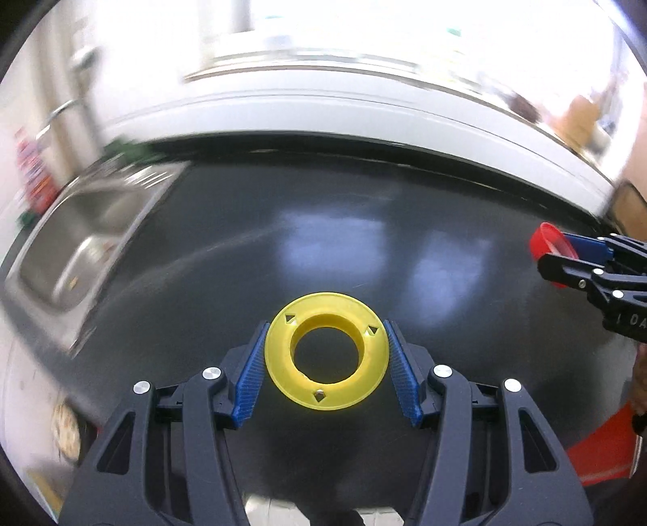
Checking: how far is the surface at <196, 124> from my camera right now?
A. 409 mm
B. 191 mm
A.
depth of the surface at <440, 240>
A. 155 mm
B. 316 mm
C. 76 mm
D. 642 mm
B.
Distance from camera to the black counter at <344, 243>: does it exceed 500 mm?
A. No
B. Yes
A.
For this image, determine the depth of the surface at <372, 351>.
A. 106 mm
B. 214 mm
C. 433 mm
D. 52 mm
A.
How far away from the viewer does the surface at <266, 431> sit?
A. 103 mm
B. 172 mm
B.
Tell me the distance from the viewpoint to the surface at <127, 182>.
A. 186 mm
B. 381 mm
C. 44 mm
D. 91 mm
B.
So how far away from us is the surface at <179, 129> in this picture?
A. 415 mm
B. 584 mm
A.
